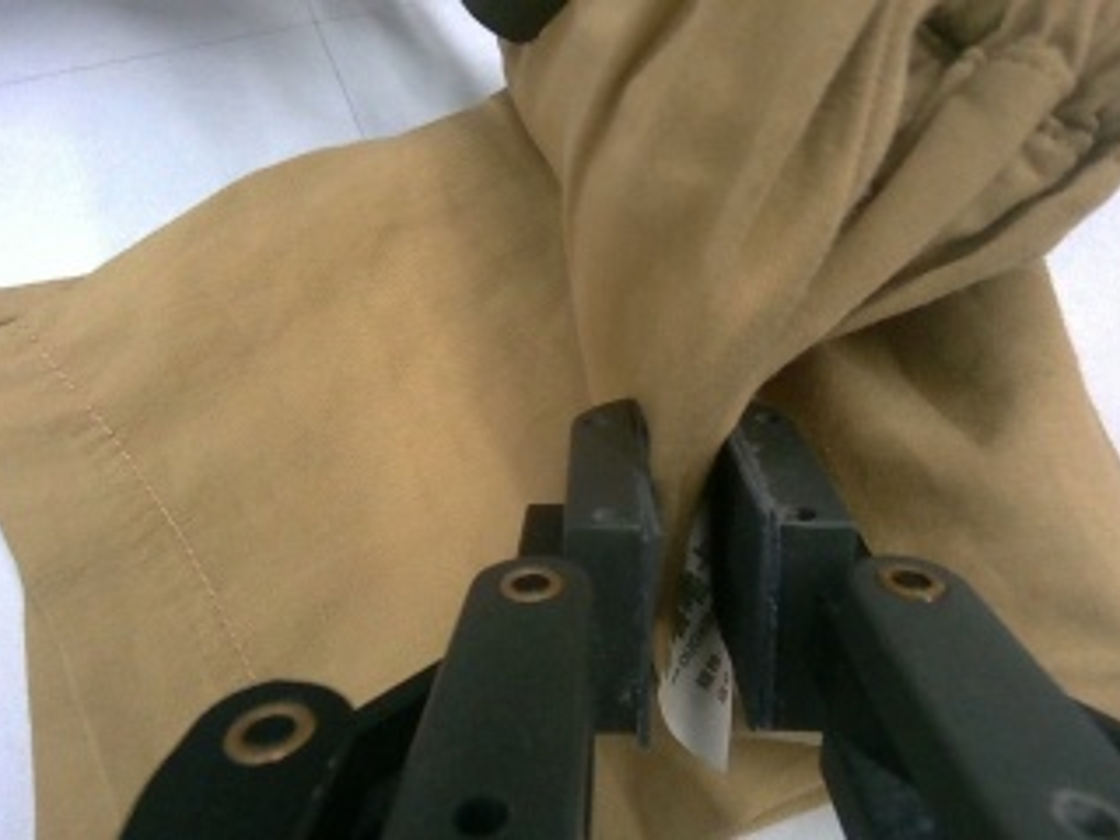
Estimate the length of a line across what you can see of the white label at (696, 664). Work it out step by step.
Actual span ≈ 2.8 cm
Edges: (696, 519), (696, 757)
Span in pixels = 757 - 519 = 238 px
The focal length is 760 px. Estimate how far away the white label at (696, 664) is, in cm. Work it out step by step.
Distance from the camera = focal length × actual span / span in pixels = 760 × 2.8 / 238 = 8.9 cm
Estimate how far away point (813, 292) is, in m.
0.09
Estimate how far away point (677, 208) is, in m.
0.09
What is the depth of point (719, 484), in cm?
9.2
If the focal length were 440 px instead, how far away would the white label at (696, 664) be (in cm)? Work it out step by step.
Distance from the camera = focal length × actual span / span in pixels = 440 × 2.8 / 238 = 5.2 cm
